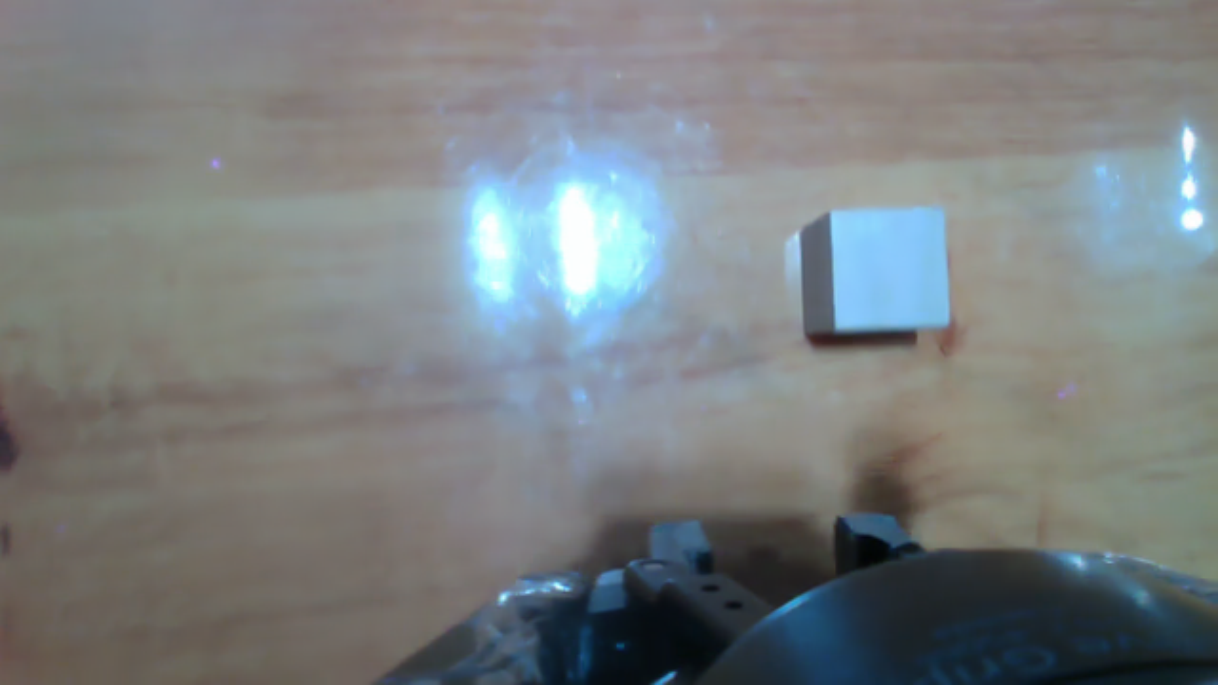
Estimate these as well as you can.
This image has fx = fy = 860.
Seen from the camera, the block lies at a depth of 36.2 centimetres.
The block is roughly 6.2 centimetres across.
